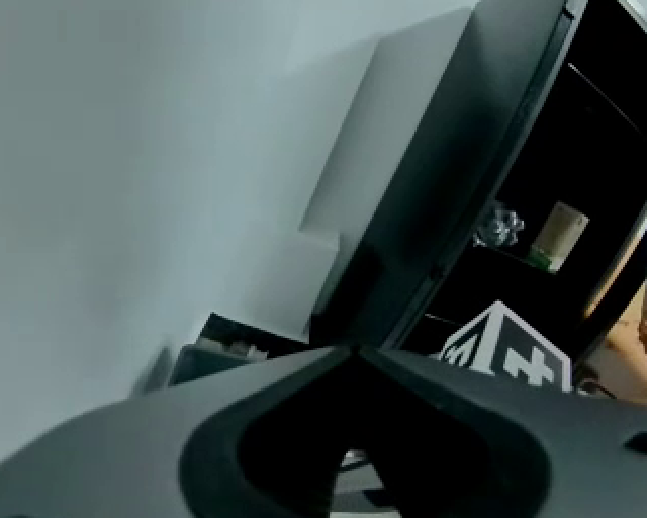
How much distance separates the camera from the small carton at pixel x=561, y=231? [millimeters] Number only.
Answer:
434
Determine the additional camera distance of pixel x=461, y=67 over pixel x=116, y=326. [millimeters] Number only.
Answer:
210
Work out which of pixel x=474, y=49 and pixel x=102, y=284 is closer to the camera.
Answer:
pixel x=102, y=284
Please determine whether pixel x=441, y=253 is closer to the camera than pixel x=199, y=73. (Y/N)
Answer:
N.
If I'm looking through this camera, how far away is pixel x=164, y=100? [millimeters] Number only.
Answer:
209
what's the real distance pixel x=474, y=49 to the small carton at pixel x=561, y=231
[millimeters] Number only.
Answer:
387
